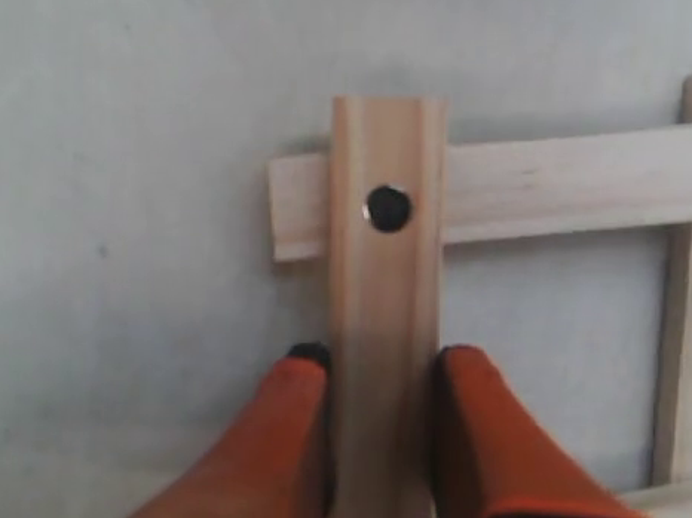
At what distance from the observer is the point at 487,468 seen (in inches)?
3.20

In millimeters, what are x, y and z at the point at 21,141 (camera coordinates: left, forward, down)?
(53, 124, -20)

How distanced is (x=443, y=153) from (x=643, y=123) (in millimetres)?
56

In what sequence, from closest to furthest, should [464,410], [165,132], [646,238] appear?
[464,410] → [165,132] → [646,238]

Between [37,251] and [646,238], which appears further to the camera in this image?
[646,238]

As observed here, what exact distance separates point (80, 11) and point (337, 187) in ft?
0.17

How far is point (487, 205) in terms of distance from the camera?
0.424 feet

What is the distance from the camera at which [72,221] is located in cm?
12.8

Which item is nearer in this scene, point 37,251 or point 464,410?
point 464,410

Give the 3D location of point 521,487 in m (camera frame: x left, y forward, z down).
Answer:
(-0.018, 0.076, 0.023)

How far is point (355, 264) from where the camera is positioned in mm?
114

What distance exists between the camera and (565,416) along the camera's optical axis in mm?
156

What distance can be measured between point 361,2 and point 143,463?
0.305 feet

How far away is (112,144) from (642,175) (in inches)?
3.75

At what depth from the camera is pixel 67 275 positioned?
13.0 cm

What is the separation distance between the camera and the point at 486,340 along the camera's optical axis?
0.487 ft

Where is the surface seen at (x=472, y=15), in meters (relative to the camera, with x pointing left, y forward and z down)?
(-0.024, 0.133, -0.045)

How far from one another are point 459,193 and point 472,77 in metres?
0.03

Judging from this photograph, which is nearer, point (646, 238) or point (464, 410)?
point (464, 410)

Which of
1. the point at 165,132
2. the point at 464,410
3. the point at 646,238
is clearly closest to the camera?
the point at 464,410

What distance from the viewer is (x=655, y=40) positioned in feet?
0.46

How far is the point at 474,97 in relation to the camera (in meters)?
0.14
